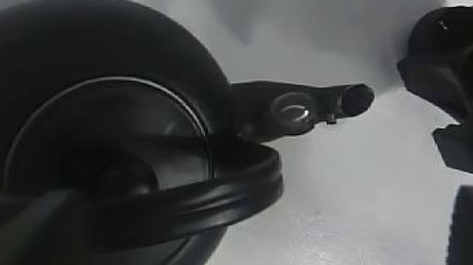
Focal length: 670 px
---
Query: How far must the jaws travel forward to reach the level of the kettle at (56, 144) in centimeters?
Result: about 10.2 cm
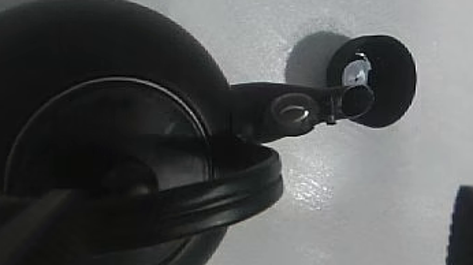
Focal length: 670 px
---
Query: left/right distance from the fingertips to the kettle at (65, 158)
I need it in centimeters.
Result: left: 6.3 cm
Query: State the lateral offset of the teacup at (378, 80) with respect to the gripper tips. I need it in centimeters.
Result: right: 6.4 cm
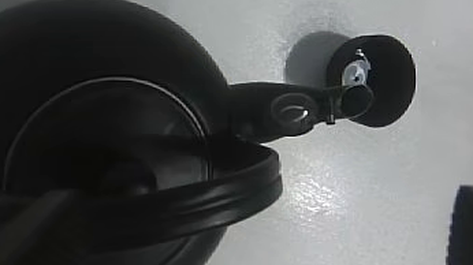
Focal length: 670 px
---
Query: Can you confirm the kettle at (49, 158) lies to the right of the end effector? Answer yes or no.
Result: no
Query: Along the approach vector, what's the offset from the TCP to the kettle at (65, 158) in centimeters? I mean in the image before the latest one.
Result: about 9.0 cm
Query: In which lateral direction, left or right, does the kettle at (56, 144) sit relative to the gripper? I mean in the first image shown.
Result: left
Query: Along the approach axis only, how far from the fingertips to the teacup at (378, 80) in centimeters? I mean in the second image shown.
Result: about 23.2 cm
